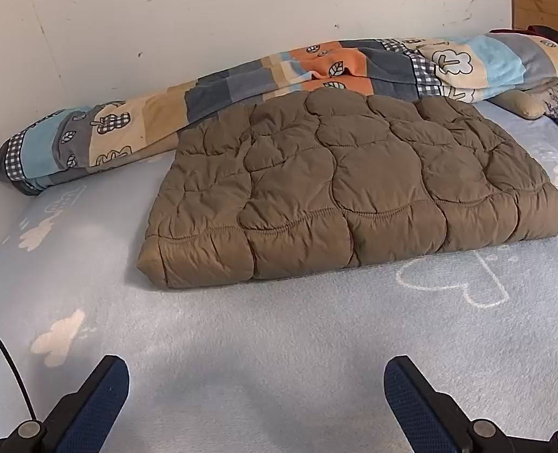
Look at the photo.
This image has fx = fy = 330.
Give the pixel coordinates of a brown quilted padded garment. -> column 346, row 187
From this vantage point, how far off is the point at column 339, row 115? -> ~44.6 centimetres.
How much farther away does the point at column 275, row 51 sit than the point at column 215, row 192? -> ~73.3 centimetres.
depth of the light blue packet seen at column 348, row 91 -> I don't see the light blue packet anywhere in the frame.
